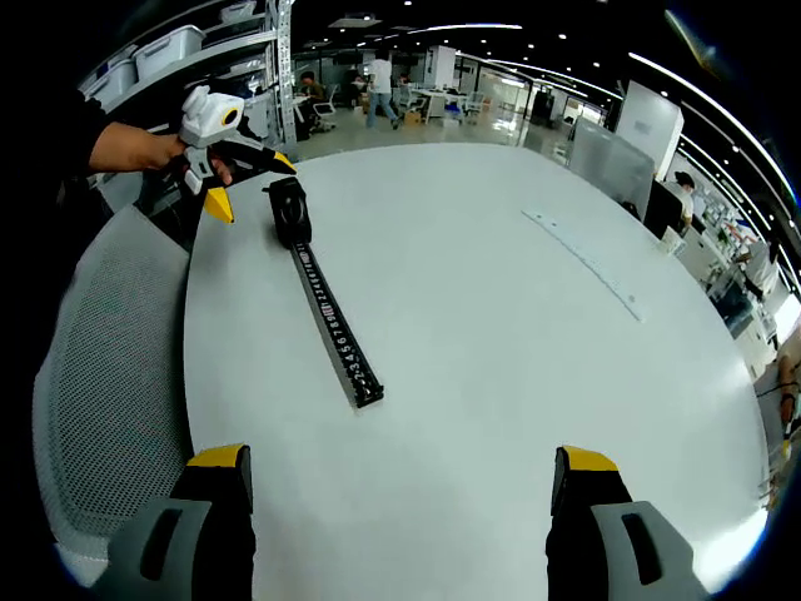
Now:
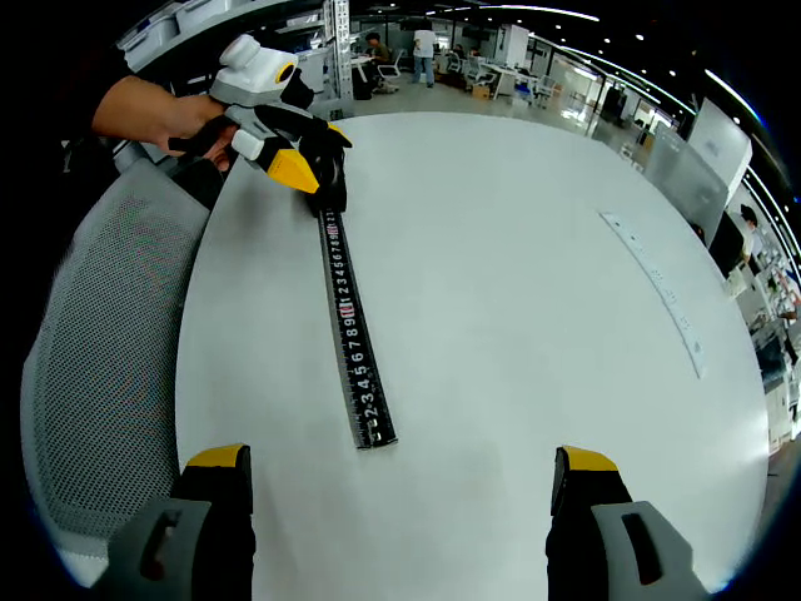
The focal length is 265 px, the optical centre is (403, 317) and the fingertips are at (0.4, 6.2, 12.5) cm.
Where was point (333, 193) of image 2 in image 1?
[300, 227]
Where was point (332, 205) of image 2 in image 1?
[300, 238]
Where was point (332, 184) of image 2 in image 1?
[299, 220]
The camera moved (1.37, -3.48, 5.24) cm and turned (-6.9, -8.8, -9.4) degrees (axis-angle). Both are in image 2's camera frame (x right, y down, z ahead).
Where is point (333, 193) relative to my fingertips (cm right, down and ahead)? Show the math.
In image 1: (300, 227)
Lens distortion: too large to triangulate
Depth by eye ≈ 25.6 cm
Right of the camera ≈ -7.5 cm
Down from the camera ≈ -13.4 cm
Offset = (right, down, depth) - fingertips = (-7.5, -13.4, 25.6) - (0.4, 6.2, 12.5) = (-7.9, -19.6, 13.1) cm
Between the fingers? no
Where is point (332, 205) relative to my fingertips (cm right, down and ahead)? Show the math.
In image 1: (300, 238)
Lens distortion: too large to triangulate
Depth by eye ≈ 26.3 cm
Right of the camera ≈ -7.7 cm
Down from the camera ≈ -12.2 cm
Offset = (right, down, depth) - fingertips = (-7.7, -12.2, 26.3) - (0.4, 6.2, 12.5) = (-8.1, -18.4, 13.8) cm
Between the fingers? no
